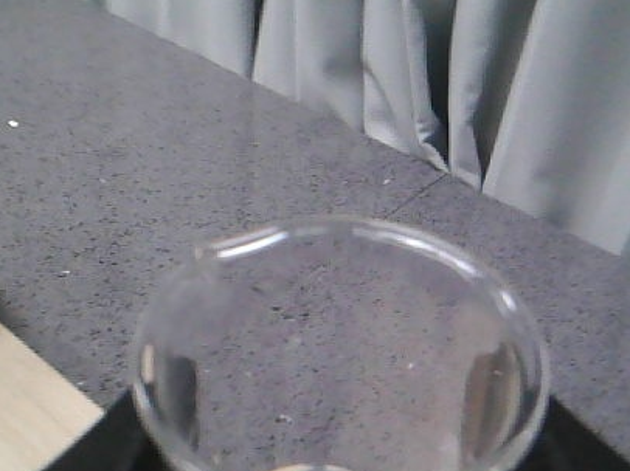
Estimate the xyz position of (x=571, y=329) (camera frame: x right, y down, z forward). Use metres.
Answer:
(0.150, 0.055, 0.443)

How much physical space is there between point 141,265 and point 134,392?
1.145 ft

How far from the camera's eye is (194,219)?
48.2 centimetres

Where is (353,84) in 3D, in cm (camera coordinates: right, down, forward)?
(3.0, -12.1, 60.4)

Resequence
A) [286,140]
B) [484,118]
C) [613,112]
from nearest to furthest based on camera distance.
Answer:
1. [613,112]
2. [484,118]
3. [286,140]

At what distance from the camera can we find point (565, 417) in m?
0.095

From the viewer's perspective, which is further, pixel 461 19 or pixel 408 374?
pixel 461 19

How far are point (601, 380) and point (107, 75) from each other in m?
0.441

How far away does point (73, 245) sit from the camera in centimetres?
44.7

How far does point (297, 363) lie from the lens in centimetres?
12.1

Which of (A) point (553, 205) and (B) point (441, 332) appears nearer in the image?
(B) point (441, 332)

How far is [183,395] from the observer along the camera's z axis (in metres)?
0.105

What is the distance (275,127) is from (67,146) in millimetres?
154

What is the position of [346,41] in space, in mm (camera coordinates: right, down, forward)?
(25, -151, 584)

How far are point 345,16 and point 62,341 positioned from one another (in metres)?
0.325

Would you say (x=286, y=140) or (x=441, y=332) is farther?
(x=286, y=140)

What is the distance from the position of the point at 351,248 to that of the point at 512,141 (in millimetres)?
433

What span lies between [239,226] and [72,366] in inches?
5.77

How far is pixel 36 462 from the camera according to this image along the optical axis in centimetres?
30.9

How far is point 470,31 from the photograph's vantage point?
1.614 ft

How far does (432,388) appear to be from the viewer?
120mm

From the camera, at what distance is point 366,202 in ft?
1.719

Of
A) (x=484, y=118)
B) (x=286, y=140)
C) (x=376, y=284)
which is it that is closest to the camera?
(x=376, y=284)
